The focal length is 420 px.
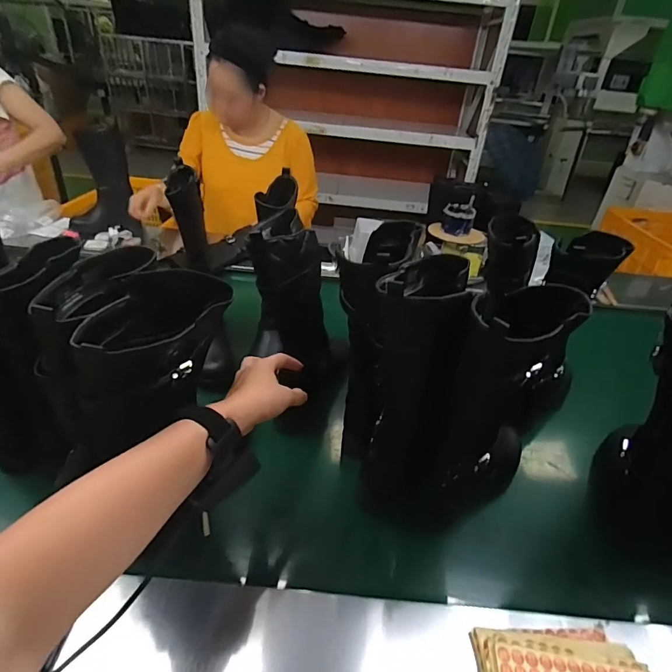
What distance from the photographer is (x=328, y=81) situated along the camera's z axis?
87.49 inches

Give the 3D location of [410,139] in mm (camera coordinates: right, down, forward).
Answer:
(398, -1041, 2232)

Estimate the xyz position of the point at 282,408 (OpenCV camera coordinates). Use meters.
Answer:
(-0.057, 0.076, 0.447)

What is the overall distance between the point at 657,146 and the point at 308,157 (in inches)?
72.43

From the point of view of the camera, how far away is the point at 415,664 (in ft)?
2.410

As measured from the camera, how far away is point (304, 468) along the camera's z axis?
2.532 ft

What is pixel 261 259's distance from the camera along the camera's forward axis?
55.2 cm

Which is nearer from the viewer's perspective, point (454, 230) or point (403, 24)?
point (454, 230)

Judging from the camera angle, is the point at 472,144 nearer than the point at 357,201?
Yes

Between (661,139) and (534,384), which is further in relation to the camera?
(661,139)

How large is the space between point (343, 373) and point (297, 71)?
6.552 feet

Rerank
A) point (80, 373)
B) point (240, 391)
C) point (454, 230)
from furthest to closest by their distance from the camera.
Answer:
point (454, 230) → point (240, 391) → point (80, 373)

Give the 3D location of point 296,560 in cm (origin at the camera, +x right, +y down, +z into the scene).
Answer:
(-7.0, 39.9, 74.9)

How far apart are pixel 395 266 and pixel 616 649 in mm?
491

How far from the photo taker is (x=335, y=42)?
225.9 centimetres

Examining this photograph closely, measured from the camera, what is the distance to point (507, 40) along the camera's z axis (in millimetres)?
1876

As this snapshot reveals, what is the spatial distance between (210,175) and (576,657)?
1468 millimetres

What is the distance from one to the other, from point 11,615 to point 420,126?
8.898 feet

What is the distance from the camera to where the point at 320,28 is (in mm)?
2196

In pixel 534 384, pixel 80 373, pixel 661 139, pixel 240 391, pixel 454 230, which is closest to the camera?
pixel 80 373

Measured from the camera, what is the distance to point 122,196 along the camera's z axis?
1.322 m

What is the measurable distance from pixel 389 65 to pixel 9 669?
8.029 feet

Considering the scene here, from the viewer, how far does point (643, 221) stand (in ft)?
6.550
